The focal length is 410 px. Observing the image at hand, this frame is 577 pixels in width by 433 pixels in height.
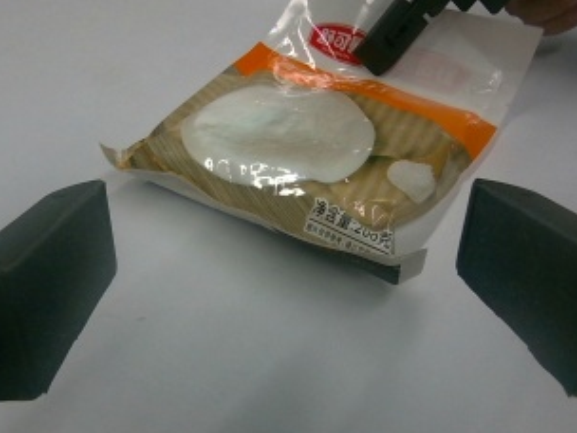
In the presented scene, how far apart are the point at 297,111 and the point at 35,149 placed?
0.14 m

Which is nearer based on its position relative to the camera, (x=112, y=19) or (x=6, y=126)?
(x=6, y=126)

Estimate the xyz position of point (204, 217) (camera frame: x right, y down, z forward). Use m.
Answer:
(-0.039, 0.000, 0.187)

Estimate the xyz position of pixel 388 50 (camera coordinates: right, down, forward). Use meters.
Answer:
(0.060, -0.101, 0.253)

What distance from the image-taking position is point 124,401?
0.13 meters

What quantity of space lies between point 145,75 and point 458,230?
0.22m

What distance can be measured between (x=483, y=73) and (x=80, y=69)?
0.27 meters

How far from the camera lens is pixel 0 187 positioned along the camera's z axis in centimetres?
19.6

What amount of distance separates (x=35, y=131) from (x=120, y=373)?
0.16m

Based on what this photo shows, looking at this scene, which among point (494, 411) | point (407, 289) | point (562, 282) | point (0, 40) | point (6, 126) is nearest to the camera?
point (562, 282)

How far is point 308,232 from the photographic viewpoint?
15.8 cm

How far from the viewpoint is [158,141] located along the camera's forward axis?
0.616 ft

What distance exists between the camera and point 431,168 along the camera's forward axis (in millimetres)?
183

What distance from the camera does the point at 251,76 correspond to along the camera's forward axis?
0.24m

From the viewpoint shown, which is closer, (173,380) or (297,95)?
(173,380)

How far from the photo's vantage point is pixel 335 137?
18.9 cm

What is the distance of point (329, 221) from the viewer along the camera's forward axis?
15.5cm

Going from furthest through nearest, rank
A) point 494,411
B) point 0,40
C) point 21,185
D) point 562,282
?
point 0,40 → point 21,185 → point 494,411 → point 562,282

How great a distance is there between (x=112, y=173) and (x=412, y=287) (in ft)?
0.50

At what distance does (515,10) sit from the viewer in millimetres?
281

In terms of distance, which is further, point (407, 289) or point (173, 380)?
point (407, 289)

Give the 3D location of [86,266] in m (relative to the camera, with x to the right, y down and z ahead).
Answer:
(-0.042, 0.010, 0.083)

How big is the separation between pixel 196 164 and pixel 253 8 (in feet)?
0.77
